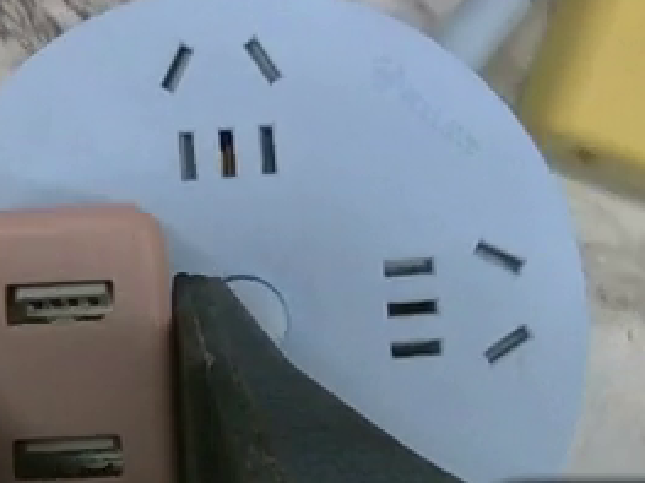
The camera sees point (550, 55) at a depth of 189 millimeters.
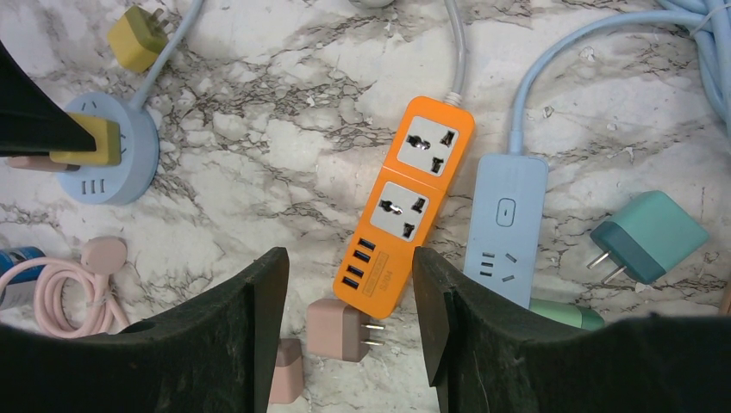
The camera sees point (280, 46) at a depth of 324 millimeters.
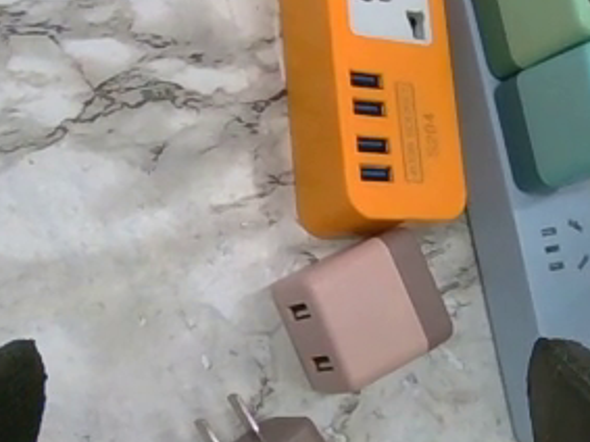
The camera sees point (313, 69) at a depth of 300 millimeters.
